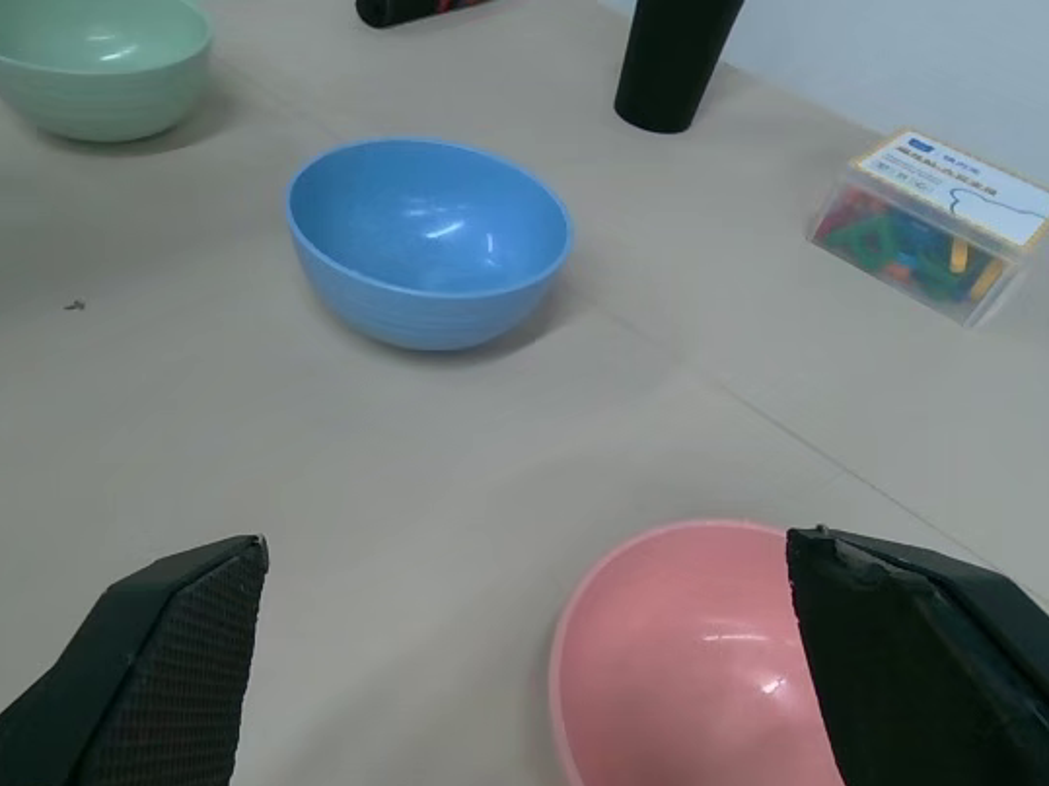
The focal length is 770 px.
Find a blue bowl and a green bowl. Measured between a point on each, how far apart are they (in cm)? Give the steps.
Blue bowl: pixel (431, 244), depth ~ 40.8 cm
Green bowl: pixel (104, 57), depth ~ 48.5 cm
Offset in the image plane ~ 25.6 cm
Depth offset = 48.5 - 40.8 = 7.7 cm
Total distance = sqrt(offset in the image plane**2 + depth offset**2) = sqrt(25.6**2 + 7.7**2) = 26.7 cm
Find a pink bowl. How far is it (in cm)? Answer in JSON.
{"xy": [695, 753], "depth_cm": 25.4}
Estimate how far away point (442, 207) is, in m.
0.415
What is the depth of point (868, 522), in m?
0.349
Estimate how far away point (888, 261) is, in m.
0.477
